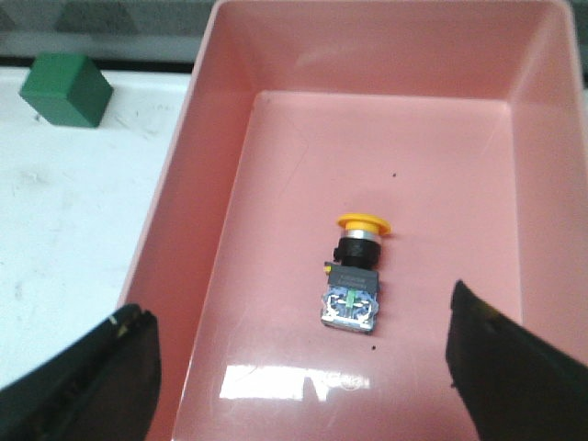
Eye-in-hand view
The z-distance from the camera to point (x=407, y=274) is 32.3 centimeters.
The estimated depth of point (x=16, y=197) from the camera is 39.8 centimeters.
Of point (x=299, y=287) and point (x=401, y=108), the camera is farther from point (x=401, y=108).
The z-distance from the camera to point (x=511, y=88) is 35.1 centimeters.
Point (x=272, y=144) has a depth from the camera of 38.3 centimeters.
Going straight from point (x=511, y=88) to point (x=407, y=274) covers 16.6 centimeters.
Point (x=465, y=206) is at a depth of 33.8 centimeters.
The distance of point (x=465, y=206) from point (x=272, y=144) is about 16.1 centimeters.
